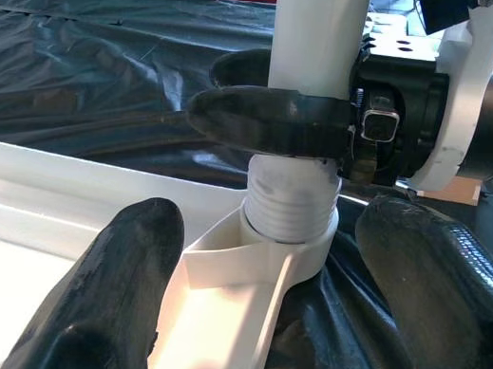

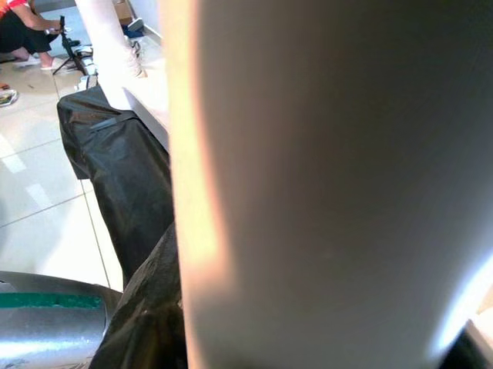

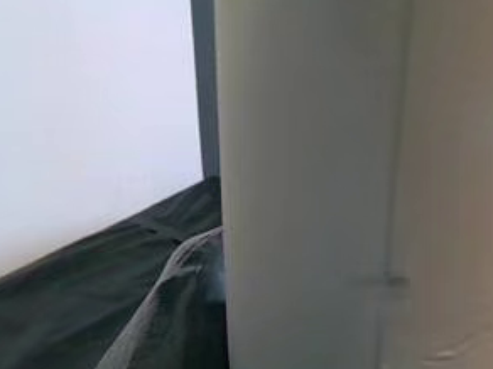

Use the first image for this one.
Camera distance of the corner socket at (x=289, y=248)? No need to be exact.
19 centimetres.
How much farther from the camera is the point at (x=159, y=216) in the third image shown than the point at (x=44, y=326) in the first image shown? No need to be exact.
82 centimetres.
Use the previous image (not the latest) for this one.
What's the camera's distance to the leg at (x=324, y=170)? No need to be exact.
5 centimetres.
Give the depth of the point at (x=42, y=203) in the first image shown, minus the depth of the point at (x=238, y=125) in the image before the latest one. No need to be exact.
21 centimetres.
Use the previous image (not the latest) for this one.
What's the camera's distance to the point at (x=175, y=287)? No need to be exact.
7 centimetres.
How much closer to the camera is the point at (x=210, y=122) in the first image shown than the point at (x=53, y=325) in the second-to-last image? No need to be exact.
14 centimetres.
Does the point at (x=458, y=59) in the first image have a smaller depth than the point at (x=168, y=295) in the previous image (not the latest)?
No.
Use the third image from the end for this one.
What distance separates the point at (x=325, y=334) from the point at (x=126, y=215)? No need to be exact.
14 centimetres.
